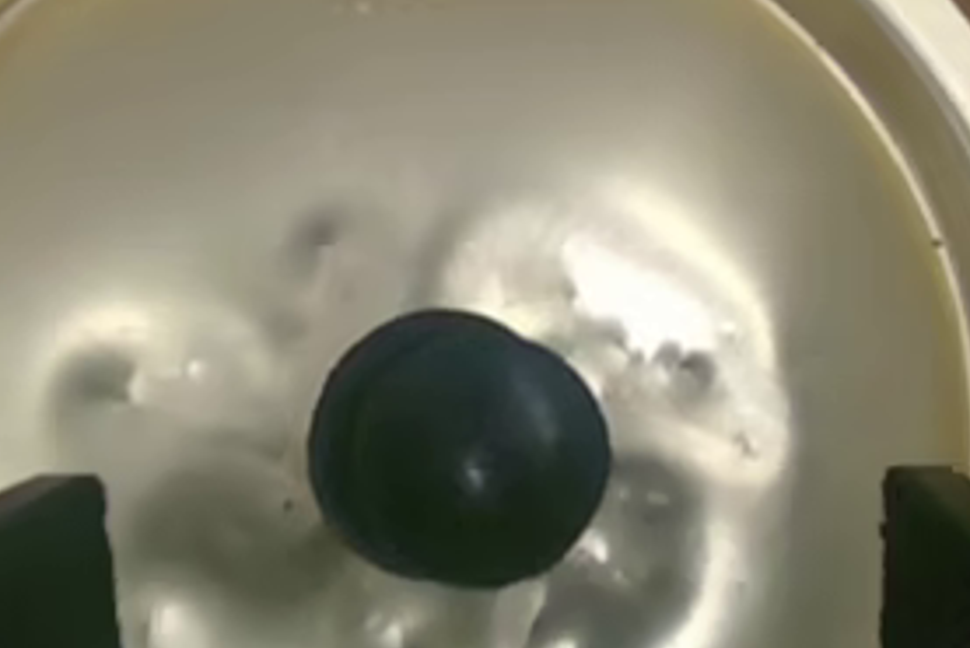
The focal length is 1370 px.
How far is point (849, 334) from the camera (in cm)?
16.5
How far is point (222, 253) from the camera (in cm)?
14.7
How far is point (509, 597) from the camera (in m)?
0.15
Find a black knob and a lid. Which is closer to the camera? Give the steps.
Black knob: at (460, 450), depth ≈ 12.2 cm
Lid: at (376, 120), depth ≈ 15.5 cm
Compare the depths: 12.2 < 15.5
Closer to the camera: black knob
